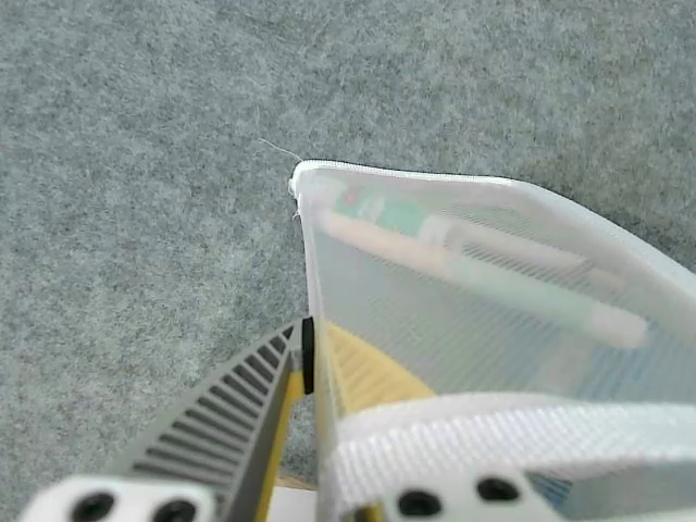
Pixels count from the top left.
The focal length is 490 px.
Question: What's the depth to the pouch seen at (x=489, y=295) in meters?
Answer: 0.196 metres

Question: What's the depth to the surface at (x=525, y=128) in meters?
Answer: 0.264 metres

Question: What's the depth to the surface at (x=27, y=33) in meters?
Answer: 0.235 metres

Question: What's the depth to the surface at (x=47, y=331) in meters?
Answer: 0.247 metres

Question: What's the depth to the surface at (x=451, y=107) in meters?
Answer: 0.258 metres

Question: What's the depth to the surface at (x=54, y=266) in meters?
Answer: 0.245 metres

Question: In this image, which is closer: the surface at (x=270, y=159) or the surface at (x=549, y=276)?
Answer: the surface at (x=549, y=276)

